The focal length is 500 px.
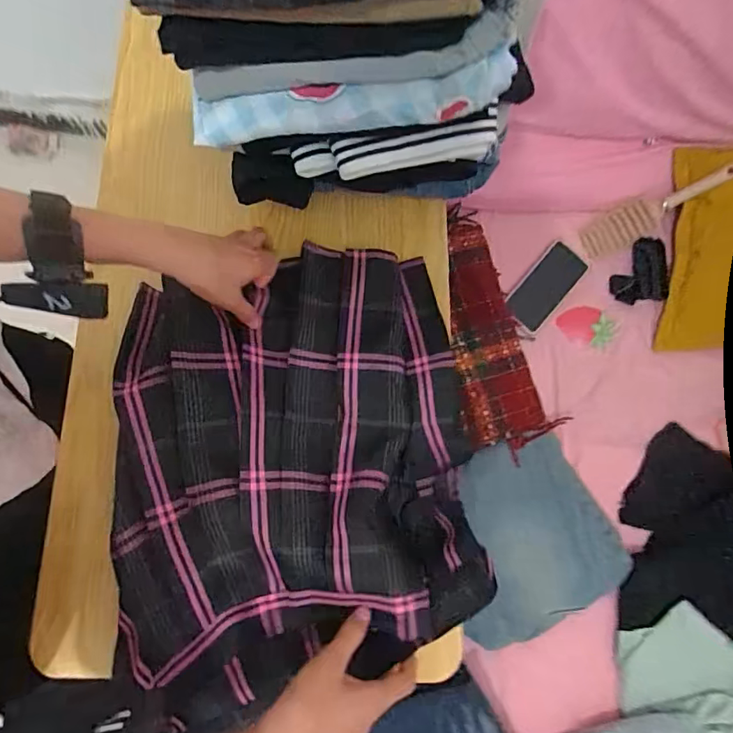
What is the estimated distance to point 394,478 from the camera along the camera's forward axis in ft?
1.596

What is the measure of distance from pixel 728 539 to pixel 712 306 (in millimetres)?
365

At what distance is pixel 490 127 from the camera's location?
17.63 inches

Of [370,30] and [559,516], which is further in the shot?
[559,516]

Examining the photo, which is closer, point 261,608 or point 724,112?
point 261,608

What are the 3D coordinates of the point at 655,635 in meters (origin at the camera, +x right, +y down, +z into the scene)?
(0.416, 0.389, 0.744)

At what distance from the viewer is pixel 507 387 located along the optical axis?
0.789 metres

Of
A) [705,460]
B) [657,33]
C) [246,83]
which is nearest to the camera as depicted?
[246,83]

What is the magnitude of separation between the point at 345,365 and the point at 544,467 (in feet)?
1.481

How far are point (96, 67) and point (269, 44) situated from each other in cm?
118.5

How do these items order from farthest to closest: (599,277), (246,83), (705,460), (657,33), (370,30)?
(599,277)
(705,460)
(657,33)
(246,83)
(370,30)

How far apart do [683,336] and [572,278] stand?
0.203m

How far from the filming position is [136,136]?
671 millimetres

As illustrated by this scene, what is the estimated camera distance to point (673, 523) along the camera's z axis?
0.789m

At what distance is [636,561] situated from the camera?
30.80 inches

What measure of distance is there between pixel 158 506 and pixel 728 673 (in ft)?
2.656

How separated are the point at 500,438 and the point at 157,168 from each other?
2.117ft

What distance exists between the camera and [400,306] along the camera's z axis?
535mm

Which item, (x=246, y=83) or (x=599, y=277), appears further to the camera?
(x=599, y=277)

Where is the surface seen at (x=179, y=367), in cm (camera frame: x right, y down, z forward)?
(-17.5, 0.1, 46.4)

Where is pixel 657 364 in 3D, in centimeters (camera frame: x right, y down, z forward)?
(49.2, -0.4, 87.5)

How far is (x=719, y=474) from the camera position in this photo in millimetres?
796

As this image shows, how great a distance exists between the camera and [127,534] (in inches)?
16.81
